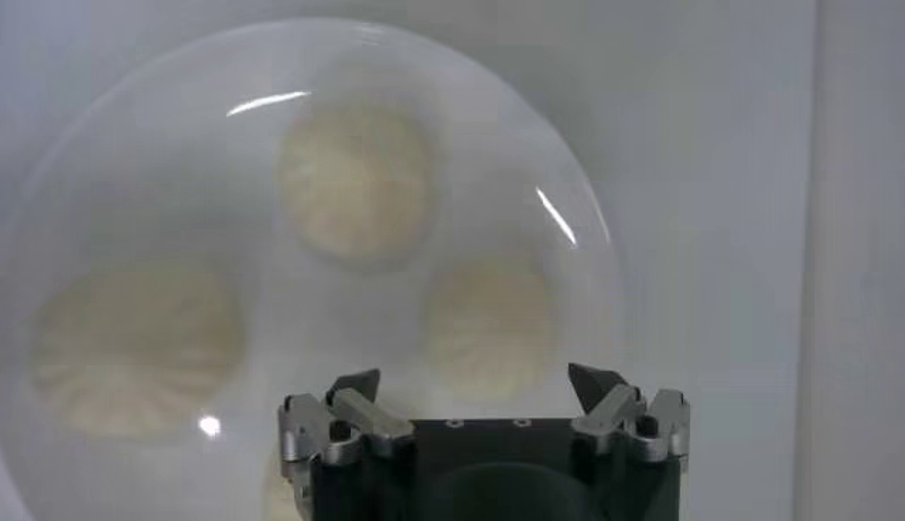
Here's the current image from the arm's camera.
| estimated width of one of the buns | 81 millimetres. |
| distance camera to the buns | 282 millimetres. |
